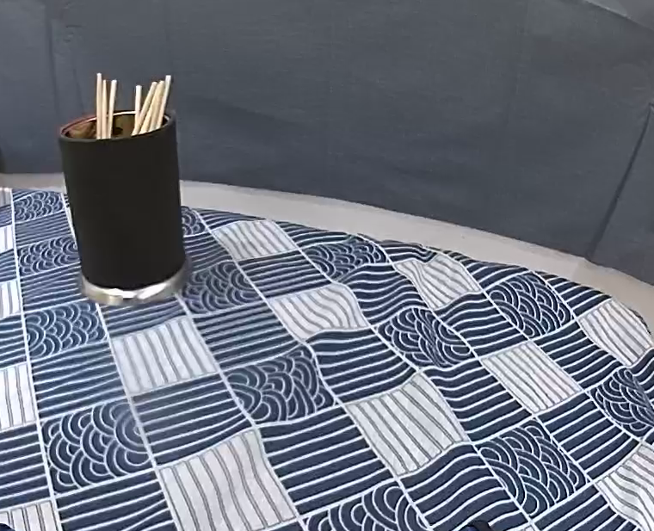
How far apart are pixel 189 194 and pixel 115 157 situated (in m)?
0.304

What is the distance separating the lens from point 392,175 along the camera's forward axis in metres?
0.640

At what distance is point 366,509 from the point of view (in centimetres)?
31.2

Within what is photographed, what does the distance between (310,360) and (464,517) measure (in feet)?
0.586

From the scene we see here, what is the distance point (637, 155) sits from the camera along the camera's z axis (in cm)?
53.2

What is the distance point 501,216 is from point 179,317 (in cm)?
39.7

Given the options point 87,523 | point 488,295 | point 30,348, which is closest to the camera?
point 87,523

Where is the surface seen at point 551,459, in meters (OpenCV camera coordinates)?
(0.177, 0.137, 0.361)

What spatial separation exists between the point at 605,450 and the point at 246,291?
14.04 inches

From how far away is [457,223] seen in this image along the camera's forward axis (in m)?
0.646

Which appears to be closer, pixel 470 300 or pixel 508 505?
pixel 508 505

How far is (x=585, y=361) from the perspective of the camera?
1.525 ft

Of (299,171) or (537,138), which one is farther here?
(299,171)

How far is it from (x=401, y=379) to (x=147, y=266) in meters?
0.249

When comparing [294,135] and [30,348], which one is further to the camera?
[294,135]

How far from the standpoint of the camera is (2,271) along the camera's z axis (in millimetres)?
516

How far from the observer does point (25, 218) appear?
2.053 ft

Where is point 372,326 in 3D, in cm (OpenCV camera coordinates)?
(4.1, 5.4, 47.7)

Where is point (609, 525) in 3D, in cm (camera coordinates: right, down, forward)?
(21.5, 17.0, 31.2)

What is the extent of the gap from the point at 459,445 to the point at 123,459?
0.788ft

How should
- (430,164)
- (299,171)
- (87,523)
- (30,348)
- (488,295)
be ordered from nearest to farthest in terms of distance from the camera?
1. (87,523)
2. (30,348)
3. (488,295)
4. (430,164)
5. (299,171)

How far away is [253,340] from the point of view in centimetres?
44.7

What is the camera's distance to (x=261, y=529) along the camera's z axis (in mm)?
292
